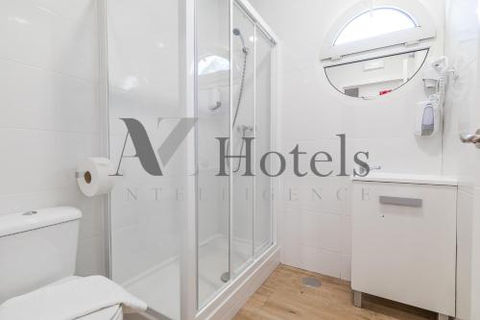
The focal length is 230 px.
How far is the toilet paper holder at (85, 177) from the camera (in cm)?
106.2
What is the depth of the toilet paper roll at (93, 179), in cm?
105.5
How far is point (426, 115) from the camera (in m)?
1.317
